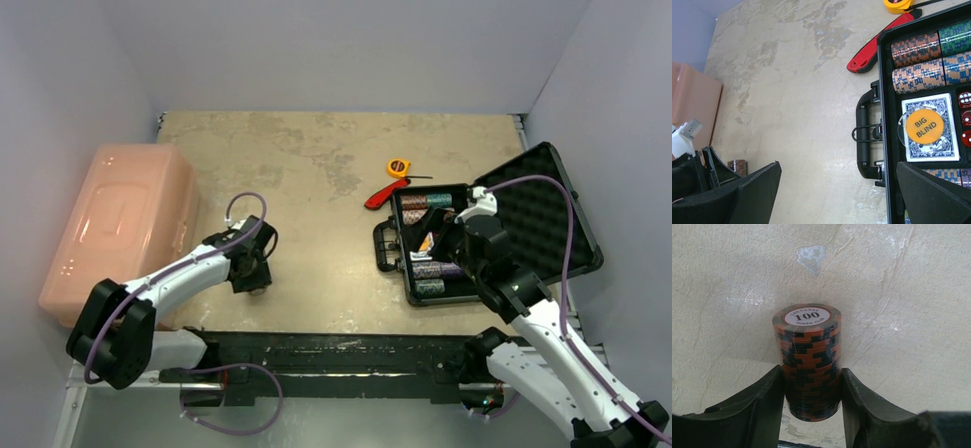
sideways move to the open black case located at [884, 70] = right by 71 millimetres
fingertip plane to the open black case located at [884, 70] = 191 millimetres
